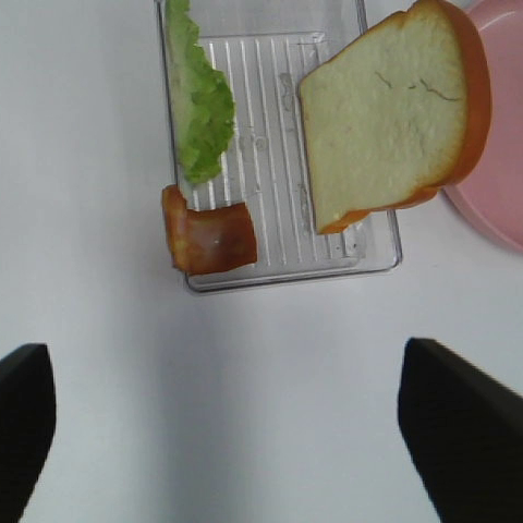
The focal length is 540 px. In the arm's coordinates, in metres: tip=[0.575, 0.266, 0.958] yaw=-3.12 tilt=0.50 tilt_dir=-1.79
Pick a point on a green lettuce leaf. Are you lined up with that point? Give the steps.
Green lettuce leaf: pixel (202, 102)
Spot straight below the gripper: (170, 329)
Gap right in the picture ≈ 0.011 m
Gap up in the picture ≈ 0.125 m
Picture right, in the arm's axes = (cos(yaw), sin(yaw)) = (cos(-3.12), sin(-3.12)) = (-1.000, -0.022)
Picture up, in the arm's axes = (-sin(yaw), cos(yaw)) = (0.022, -1.000)
Move = gap right * picture right + gap up * picture up = 0.011 * (-1.000, -0.022) + 0.125 * (0.022, -1.000) = (-0.008, -0.125) m
Target = tip + move = (0.575, 0.266) + (-0.008, -0.125) = (0.567, 0.141) m
Distance to move = sqrt((-0.008)^2 + (-0.125)^2) = 0.125 m
Lined up (within 0.02 m)? 0.125 >= 0.02, so no
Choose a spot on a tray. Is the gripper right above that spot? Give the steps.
Tray: pixel (265, 60)
Spot straight below the gripper: (170, 329)
Gap right in the picture ≈ 0.063 m
Gap up in the picture ≈ 0.190 m
Picture right, in the arm's axes = (cos(yaw), sin(yaw)) = (cos(-3.12), sin(-3.12)) = (-1.000, -0.022)
Picture up, in the arm's axes = (-sin(yaw), cos(yaw)) = (0.022, -1.000)
Move = gap right * picture right + gap up * picture up = 0.063 * (-1.000, -0.022) + 0.190 * (0.022, -1.000) = (-0.059, -0.191) m
Target = tip + move = (0.575, 0.266) + (-0.059, -0.191) = (0.516, 0.075) m
Distance to move = sqrt((-0.059)^2 + (-0.191)^2) = 0.200 m
Lined up (within 0.02 m)? 0.200 >= 0.02, so no
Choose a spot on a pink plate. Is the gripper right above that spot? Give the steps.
Pink plate: pixel (519, 193)
Spot straight below the gripper: (170, 329)
Gap right in the picture ≈ 0.248 m
Gap up in the picture ≈ 0.099 m
Picture right, in the arm's axes = (cos(yaw), sin(yaw)) = (cos(-3.12), sin(-3.12)) = (-1.000, -0.022)
Picture up, in the arm's axes = (-sin(yaw), cos(yaw)) = (0.022, -1.000)
Move = gap right * picture right + gap up * picture up = 0.248 * (-1.000, -0.022) + 0.099 * (0.022, -1.000) = (-0.246, -0.104) m
Target = tip + move = (0.575, 0.266) + (-0.246, -0.104) = (0.329, 0.162) m
Distance to move = sqrt((-0.246)^2 + (-0.104)^2) = 0.267 m
Lined up (within 0.02 m)? 0.267 >= 0.02, so no
